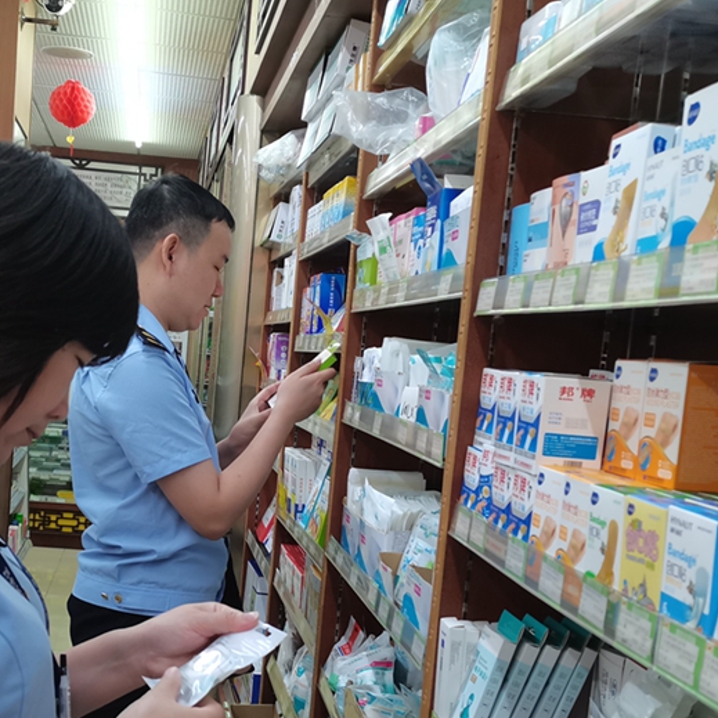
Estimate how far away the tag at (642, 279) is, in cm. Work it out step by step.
Edge pixels: (648, 253), (639, 301)
Physical size ≈ 4.1 cm
Size in pixels = √((648 − 639)² + (301 − 253)²) = 49 px
Focal length ≈ 1250 px
Distance from the camera = focal length × physical size ÷ size in pixels = 1250 × 4.1 ÷ 49 = 104.6 cm
